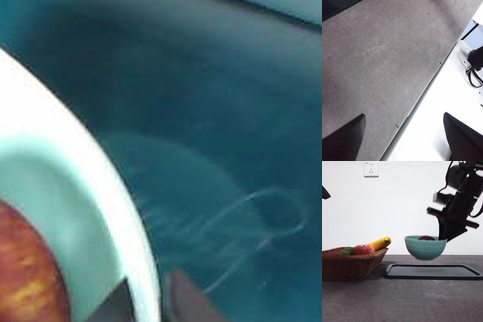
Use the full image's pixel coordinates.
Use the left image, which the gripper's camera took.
(1) please estimate depth for the spot at (249, 45)
Solution: 0.205 meters
(2) the depth at the spot at (206, 136)?
Solution: 0.205 meters
(3) Camera distance of the spot at (306, 171)?
Solution: 0.198 meters
(4) What's the depth to the spot at (139, 48)?
Solution: 0.211 meters
(5) For this image, determine the depth of the spot at (34, 201).
Solution: 0.133 meters
(6) Say the depth of the spot at (109, 275).
Solution: 0.123 meters
(7) How far is the spot at (34, 201) located from the spot at (249, 45)?
Solution: 0.096 meters
